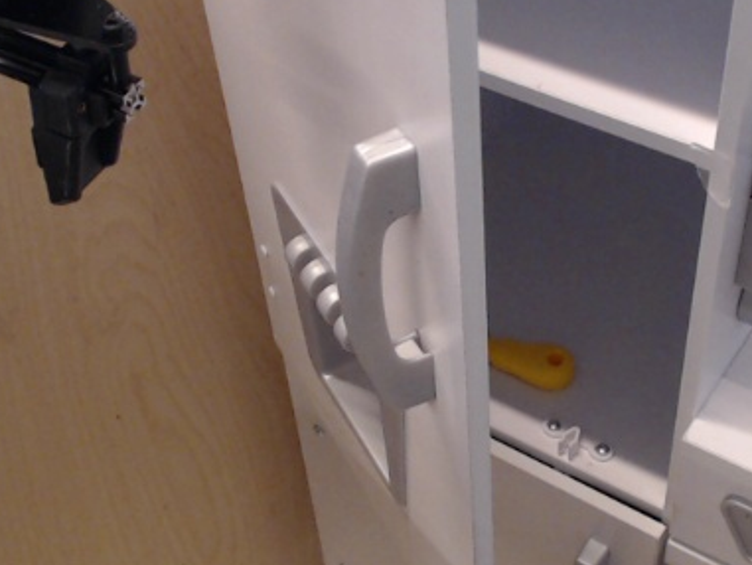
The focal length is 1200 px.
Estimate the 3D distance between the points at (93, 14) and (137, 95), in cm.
2.6
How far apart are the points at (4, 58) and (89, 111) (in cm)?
3.0
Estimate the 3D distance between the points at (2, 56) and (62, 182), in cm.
4.1
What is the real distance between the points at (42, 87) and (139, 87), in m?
0.027
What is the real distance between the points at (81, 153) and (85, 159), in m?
0.020
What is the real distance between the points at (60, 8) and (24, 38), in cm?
2.4
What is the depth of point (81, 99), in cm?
34.6
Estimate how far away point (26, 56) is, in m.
0.352
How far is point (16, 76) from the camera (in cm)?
35.8
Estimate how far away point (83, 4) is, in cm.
34.3
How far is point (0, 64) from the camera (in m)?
0.357
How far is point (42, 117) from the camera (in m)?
0.351
